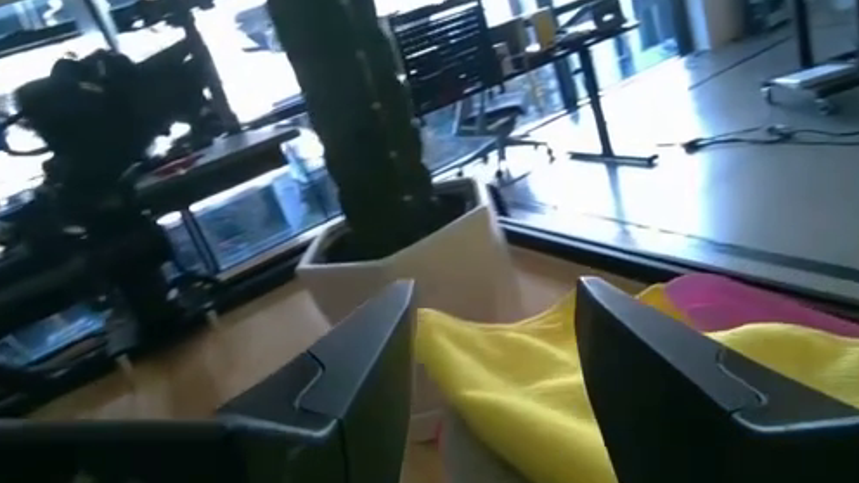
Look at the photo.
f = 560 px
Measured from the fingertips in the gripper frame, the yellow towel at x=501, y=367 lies 0.5 in to the right, 3.7 in down and 4.1 in forward.
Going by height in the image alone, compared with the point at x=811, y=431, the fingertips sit higher.
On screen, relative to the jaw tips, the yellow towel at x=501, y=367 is lower.
